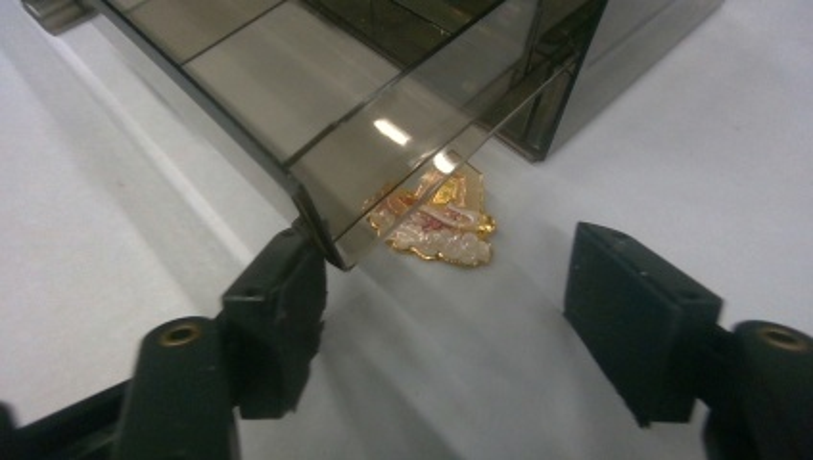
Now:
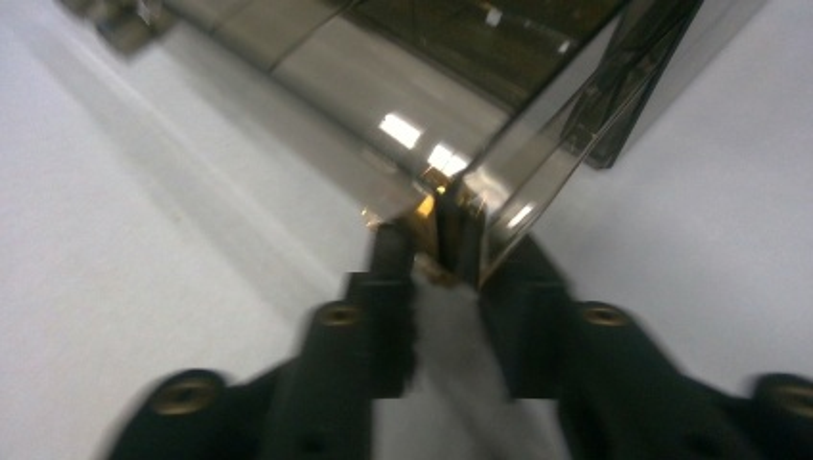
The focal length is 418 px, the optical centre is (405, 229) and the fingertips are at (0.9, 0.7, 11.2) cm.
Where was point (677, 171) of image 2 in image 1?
[604, 169]
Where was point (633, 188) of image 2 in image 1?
[563, 181]
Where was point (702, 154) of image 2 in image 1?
[628, 155]
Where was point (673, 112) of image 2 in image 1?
[605, 118]
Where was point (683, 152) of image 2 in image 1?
[611, 153]
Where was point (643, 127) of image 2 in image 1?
[572, 129]
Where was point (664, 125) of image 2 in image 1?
[594, 129]
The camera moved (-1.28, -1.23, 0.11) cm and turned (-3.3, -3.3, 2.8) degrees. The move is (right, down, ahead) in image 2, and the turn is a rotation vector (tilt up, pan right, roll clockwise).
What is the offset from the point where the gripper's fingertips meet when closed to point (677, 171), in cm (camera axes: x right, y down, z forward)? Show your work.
Match in image 1: (604, 169)
Lens distortion: small
With the camera's turn undone = (604, 169) rotated by (3.3, 3.3, -2.8) degrees = (633, 131)
Parallax in x = 633 − 677 = -44 px
Pixels from centre = 633 − 405 = 228 px
Depth = (focal length × move right − pixels from centre × move ahead) / parallax = (418 × (-1.28) − 228 × 0.11) / (-44) = (-535.04 − 25.08) / (-44) = -560.12 / (-44) = 12.7 cm
Right of the camera = (x − centre x) × depth / focal length = (677 − 405) × 12.7 / 418 = 8.3 cm
Down from the camera = (y − centre y) × depth / focal length = (171 − 229) × 12.7 / 418 = -1.8 cm
From the fingertips = (right, down, depth) − fingertips = (8.3, -1.8, 12.7) − (0.9, 0.7, 11.2) = (7.4, -2.5, 1.5) cm
Between the fingers? no
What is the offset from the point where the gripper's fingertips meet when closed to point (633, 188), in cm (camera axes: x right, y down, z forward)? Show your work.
Match in image 1: (563, 181)
Lens distortion: small
With the camera's turn undone = (563, 181) rotated by (3.3, 3.3, -2.8) degrees = (589, 146)
Parallax in x = 589 − 633 = -44 px
Pixels from centre = 589 − 405 = 184 px
Depth = (focal length × move right − pixels from centre × move ahead) / parallax = (418 × (-1.28) − 184 × 0.11) / (-44) = (-535.04 − 20.24) / (-44) = -555.28 / (-44) = 12.6 cm
Right of the camera = (x − centre x) × depth / focal length = (633 − 405) × 12.6 / 418 = 6.9 cm
Down from the camera = (y − centre y) × depth / focal length = (188 − 229) × 12.6 / 418 = -1.2 cm
From the fingertips = (right, down, depth) − fingertips = (6.9, -1.2, 12.6) − (0.9, 0.7, 11.2) = (6.0, -1.9, 1.4) cm
Between the fingers? no
